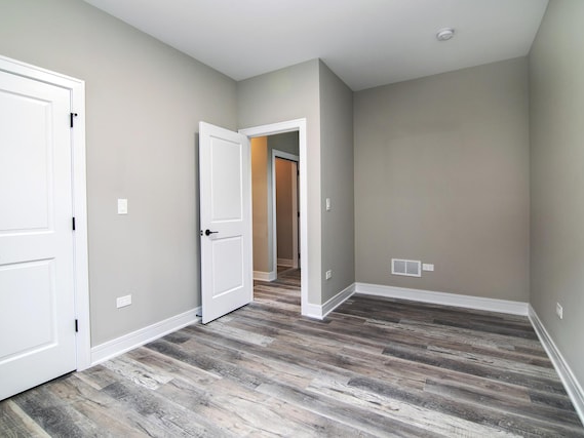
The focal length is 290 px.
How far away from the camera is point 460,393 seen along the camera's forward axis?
6.11 ft

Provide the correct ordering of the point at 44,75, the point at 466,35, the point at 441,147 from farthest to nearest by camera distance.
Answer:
the point at 441,147 > the point at 466,35 > the point at 44,75

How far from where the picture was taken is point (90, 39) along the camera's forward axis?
89.3 inches

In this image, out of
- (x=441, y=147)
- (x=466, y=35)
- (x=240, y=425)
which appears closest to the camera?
(x=240, y=425)

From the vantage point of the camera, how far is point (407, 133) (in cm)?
375

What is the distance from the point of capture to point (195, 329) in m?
2.94

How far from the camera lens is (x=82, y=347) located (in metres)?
2.21

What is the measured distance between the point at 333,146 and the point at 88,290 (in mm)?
2765

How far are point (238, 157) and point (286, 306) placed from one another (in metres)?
1.91

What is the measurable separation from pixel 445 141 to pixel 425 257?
4.80 feet

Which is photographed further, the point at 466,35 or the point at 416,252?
the point at 416,252

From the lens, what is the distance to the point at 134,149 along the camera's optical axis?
256cm

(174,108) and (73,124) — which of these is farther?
(174,108)

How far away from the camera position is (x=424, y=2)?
7.49 ft

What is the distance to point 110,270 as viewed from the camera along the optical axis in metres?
2.39

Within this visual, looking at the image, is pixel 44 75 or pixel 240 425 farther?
pixel 44 75

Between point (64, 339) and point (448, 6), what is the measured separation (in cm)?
389

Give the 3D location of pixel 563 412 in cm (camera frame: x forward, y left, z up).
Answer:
(167, -157, -112)

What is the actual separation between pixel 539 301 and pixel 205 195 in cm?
340

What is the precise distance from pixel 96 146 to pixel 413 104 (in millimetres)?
3485

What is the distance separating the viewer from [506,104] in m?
3.21

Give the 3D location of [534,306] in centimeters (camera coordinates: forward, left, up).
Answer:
(291, -244, -88)

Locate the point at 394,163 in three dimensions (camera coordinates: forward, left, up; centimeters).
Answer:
(384, -136, 73)
